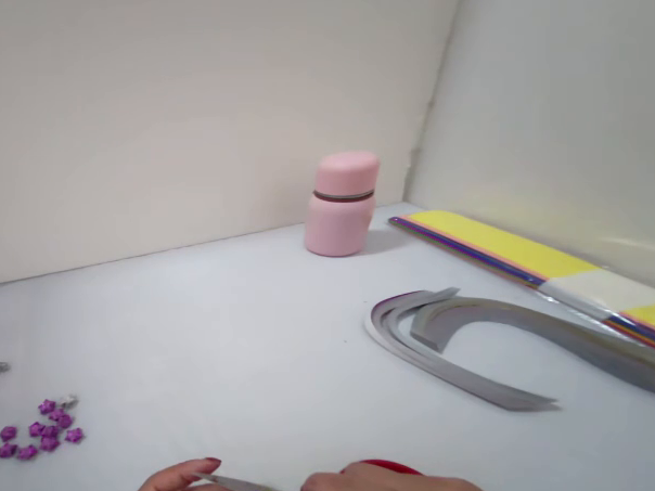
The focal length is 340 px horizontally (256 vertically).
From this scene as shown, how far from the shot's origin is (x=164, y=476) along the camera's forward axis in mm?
155

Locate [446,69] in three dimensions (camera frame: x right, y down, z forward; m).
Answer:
(0.130, -0.299, 0.584)

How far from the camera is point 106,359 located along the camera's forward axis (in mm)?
278

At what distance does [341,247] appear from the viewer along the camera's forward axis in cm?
51.7

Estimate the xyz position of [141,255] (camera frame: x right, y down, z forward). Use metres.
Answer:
(-0.279, 0.015, 0.475)

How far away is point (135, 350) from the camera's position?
29.7cm

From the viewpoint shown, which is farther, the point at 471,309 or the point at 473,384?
the point at 471,309

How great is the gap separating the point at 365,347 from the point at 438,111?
17.98 inches

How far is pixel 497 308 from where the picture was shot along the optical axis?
0.437 meters

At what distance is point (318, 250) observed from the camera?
52.0cm

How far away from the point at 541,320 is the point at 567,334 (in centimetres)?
2.3

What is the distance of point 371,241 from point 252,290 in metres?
0.219

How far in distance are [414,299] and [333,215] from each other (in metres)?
0.165

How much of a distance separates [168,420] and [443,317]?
11.93 inches

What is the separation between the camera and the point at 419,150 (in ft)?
2.192

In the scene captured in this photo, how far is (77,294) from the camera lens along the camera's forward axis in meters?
0.363

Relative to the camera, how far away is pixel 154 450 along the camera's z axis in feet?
0.701

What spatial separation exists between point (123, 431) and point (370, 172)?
44.3 centimetres

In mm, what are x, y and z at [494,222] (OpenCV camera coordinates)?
(199, -35, 593)
